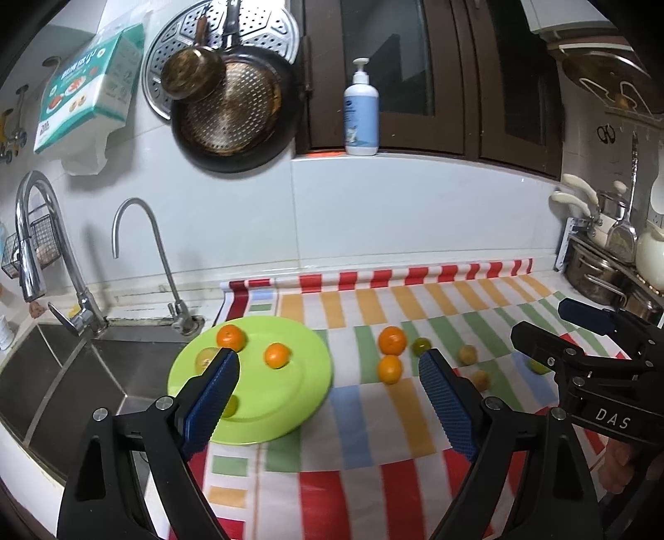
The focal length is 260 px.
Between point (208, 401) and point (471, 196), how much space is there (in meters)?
0.541

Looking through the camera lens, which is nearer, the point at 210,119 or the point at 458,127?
the point at 210,119

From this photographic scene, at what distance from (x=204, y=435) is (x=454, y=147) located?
0.606 meters

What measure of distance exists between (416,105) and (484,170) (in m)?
0.195

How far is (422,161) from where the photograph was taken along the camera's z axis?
404 mm

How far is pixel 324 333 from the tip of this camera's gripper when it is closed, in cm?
26.2

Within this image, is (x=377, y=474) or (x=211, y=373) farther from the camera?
(x=377, y=474)

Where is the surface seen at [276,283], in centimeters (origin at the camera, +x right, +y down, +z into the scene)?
(-10.0, 0.3, 47.4)

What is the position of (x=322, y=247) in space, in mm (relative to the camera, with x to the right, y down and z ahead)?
(-12, -65, 474)

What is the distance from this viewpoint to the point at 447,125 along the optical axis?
42.8 cm

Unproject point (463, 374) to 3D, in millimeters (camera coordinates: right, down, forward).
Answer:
(181, 125, 294)

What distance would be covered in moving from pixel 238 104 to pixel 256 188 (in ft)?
0.499

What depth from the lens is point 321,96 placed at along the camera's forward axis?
0.391 meters

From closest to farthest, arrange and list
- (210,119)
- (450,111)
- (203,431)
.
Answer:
(203,431) < (210,119) < (450,111)

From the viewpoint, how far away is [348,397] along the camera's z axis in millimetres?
284

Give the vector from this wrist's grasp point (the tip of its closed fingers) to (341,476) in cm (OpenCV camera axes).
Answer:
(1.3, 15.4, 6.5)

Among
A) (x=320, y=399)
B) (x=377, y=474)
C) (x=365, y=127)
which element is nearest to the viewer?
(x=377, y=474)

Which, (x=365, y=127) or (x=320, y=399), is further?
(x=365, y=127)

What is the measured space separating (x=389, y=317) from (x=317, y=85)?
1.481 feet

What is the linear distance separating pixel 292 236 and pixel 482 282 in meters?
0.417

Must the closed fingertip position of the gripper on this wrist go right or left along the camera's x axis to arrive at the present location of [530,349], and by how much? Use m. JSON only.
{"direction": "right", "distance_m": 0.115}

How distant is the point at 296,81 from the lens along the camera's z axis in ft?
1.006

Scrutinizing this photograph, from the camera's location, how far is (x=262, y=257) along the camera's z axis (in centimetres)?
47.3

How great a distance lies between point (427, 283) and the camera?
50.2 cm

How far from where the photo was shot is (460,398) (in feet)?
0.235

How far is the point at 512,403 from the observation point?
236mm

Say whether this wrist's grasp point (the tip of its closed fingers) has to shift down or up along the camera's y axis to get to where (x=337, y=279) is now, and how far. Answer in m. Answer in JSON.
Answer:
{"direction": "up", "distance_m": 0.040}
